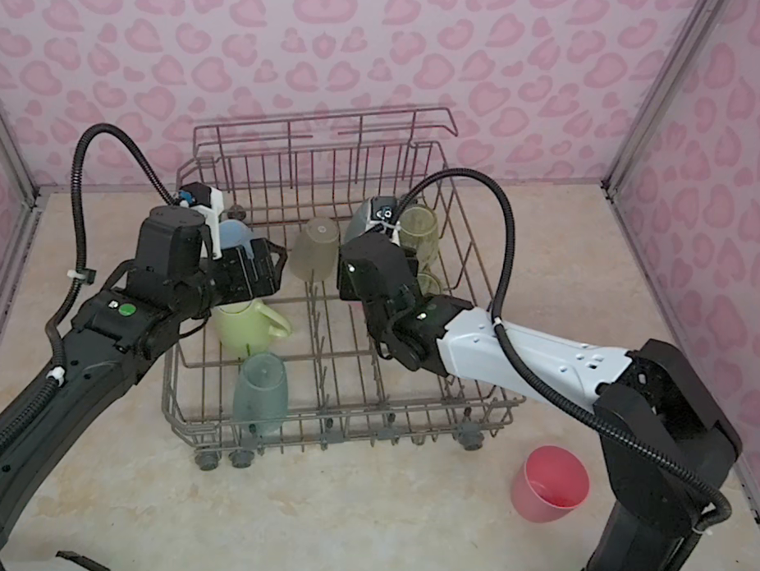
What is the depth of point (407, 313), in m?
0.69
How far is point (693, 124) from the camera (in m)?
1.04
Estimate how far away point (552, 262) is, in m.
1.11
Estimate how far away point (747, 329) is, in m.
0.93
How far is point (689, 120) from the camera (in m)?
1.05
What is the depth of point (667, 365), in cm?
49.5
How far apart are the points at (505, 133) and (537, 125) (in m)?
0.06
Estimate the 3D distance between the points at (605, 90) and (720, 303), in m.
0.41
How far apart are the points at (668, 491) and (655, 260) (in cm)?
81.0
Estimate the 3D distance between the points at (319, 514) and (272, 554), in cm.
8.0
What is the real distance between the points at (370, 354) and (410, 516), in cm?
23.0
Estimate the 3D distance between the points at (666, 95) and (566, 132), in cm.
17.0
